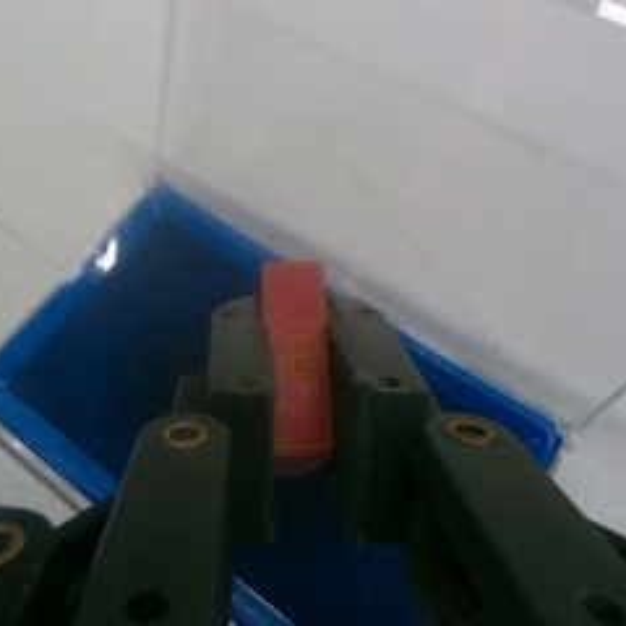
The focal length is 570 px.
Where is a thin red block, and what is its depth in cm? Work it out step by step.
Location: (296, 358)
Edges: (292, 261), (301, 472)
Span in pixels = √((301 − 292)² + (472 − 261)²) = 211 px
Actual span ≈ 3.8 cm
Depth = focal length × actual span / span in pixels = 570 × 3.8 / 211 = 10.3 cm
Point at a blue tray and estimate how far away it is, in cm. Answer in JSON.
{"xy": [82, 353], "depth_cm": 15.4}
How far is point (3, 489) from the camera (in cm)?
15.5
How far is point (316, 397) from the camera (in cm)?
9.2
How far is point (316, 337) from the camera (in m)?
0.096
